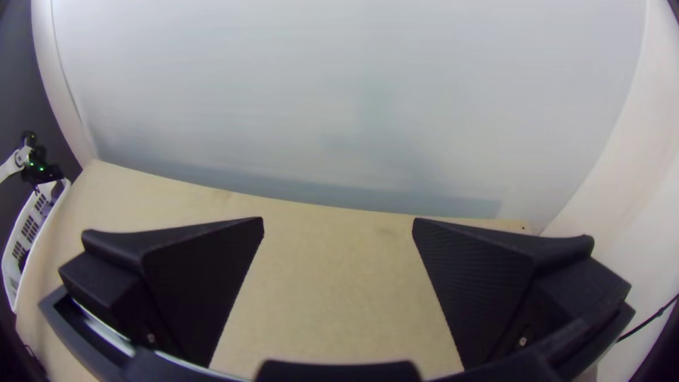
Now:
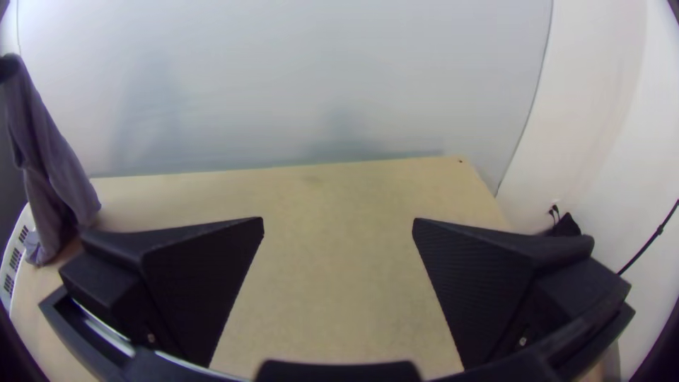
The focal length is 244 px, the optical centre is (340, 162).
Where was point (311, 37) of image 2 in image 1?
[410, 70]
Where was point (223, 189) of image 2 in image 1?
[286, 226]
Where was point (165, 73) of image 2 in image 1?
[223, 72]
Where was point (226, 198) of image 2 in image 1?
[290, 238]
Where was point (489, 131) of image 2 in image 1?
[546, 190]
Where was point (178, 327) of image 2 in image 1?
on the gripper
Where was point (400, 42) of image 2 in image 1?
[498, 95]
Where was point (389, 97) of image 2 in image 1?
[471, 147]
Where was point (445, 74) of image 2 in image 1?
[528, 134]
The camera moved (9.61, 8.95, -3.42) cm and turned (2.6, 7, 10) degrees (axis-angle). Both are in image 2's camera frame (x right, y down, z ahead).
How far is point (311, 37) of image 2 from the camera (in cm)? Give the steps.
Same point in image 1: (410, 70)
Lens distortion: too large to triangulate
Estimated depth ≈ 41.2 cm
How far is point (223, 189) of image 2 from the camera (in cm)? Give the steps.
Same point in image 1: (286, 226)
Lens distortion: too large to triangulate
Estimated depth ≈ 39.8 cm
